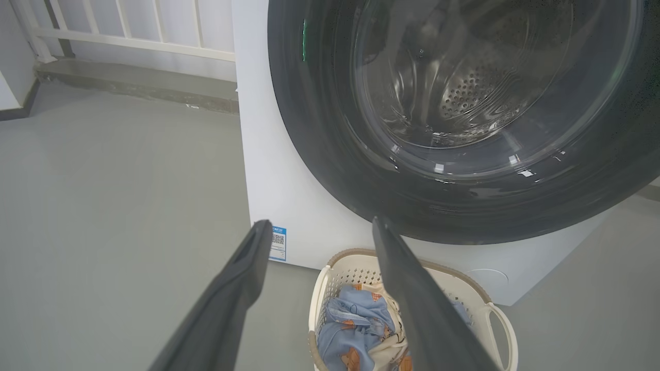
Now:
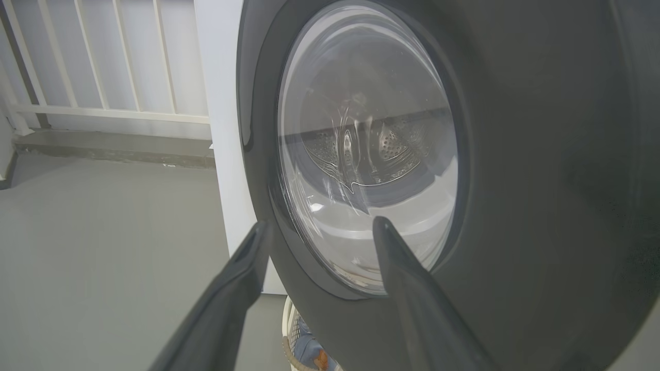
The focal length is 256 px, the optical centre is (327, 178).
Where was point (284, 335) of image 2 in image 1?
[311, 329]
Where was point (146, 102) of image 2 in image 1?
[170, 31]
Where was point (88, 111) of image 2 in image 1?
[110, 39]
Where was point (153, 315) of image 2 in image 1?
[163, 271]
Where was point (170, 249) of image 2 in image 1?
[188, 198]
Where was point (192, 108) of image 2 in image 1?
[219, 42]
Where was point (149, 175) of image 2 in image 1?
[172, 116]
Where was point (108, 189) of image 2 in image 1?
[128, 126]
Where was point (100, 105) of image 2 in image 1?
[121, 32]
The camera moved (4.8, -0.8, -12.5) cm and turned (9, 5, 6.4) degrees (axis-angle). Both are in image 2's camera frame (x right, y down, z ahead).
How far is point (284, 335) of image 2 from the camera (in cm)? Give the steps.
Same point in image 1: (311, 329)
Lens distortion: small
Corrected for the turn = (311, 329) rotated by (-9, -5, -6.4) degrees = (307, 393)
Parallax in y = 393 - 335 = 58 px
Pixels from centre = 393 - 178 = 215 px
Depth = (focal length * move down - pixels from centre * move ahead) / parallax = (256 * (-0.8) - 215 * (-12.5)) / 58 = (-204.8 - (-2687.5)) / 58 = 2482.7 / 58 = 42.8 cm
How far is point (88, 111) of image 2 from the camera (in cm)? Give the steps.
Same point in image 1: (110, 39)
Lens distortion: too large to triangulate
Depth by eye ~ 119.4 cm
